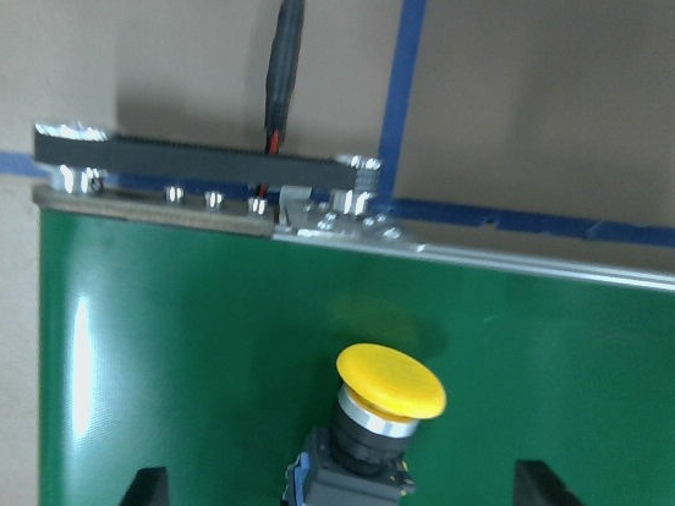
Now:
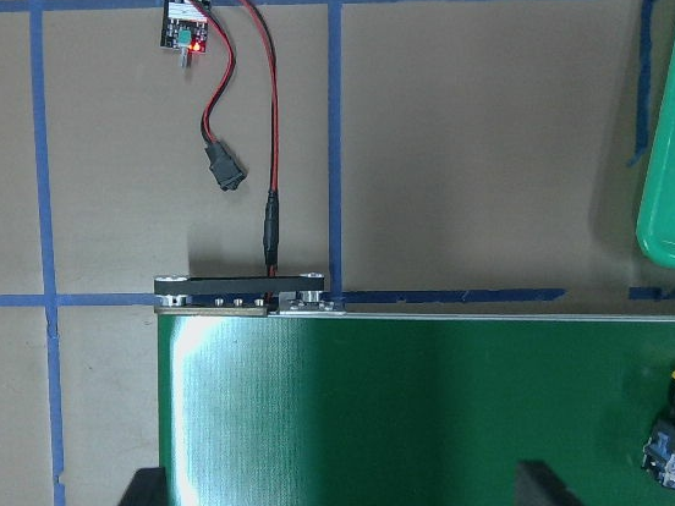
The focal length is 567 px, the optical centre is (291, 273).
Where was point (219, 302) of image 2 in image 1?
[175, 195]
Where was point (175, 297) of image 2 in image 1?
[79, 173]
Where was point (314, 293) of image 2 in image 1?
[358, 198]
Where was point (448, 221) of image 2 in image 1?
[602, 91]
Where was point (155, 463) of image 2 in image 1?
[42, 443]
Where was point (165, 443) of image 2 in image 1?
[49, 453]
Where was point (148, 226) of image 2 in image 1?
[39, 19]
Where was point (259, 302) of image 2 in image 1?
[257, 206]
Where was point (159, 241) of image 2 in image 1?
[61, 53]
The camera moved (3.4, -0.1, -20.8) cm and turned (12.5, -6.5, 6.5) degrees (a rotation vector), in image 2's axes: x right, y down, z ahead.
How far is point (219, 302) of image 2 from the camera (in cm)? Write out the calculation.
Match in image 1: (175, 195)
Lens distortion: small
Without the rotation = (175, 195) rotated by (-12.5, 6.5, -6.5) degrees = (240, 329)
Parallax in y = 329 − 302 = 27 px
Pixels from centre = 329 − 273 = 56 px
Depth = (focal length × move down − pixels from centre × move ahead) / parallax = (567 × (-0.1) − 56 × (-20.8)) / 27 = (-56.7 − (-1164.8)) / 27 = 1108.1 / 27 = 41.0 cm
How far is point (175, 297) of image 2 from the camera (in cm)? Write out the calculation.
Match in image 1: (79, 173)
Lens distortion: small
Without the rotation = (79, 173) rotated by (-12.5, 6.5, -6.5) degrees = (149, 319)
Parallax in x = 149 − 175 = -26 px
Pixels from centre = 149 − 291 = -142 px
Depth = (focal length × move right − pixels from centre × move ahead) / parallax = (567 × 3.4 − (-142) × (-20.8)) / (-26) = (1927.8 − 2953.6) / (-26) = -1025.8 / (-26) = 39.5 cm
